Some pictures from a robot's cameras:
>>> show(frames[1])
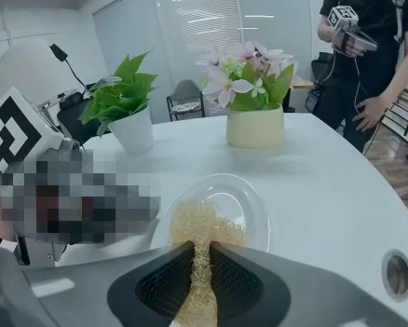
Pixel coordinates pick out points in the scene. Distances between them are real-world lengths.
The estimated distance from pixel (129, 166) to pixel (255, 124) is 272 mm.
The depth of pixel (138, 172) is 267 mm.
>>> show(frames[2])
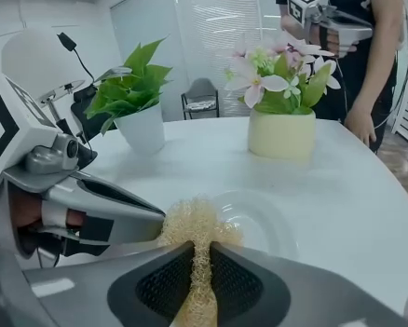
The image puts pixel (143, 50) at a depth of 215 mm.
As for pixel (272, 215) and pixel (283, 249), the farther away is pixel (272, 215).
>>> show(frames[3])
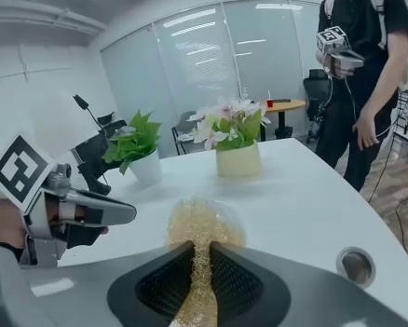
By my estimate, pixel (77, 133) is 317 mm from the camera.
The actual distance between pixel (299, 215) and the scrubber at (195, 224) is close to 209 mm.
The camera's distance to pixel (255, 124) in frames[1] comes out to 244 mm.
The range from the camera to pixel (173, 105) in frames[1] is 1960 mm.
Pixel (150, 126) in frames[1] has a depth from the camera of 320 mm.
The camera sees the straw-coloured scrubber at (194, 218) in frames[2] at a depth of 107 mm.
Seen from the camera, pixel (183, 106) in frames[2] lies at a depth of 1895 mm.
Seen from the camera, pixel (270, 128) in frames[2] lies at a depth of 204 mm.
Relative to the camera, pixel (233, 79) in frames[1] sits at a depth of 202 mm.
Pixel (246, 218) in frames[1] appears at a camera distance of 159 mm.
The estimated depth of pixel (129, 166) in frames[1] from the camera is 291 mm.
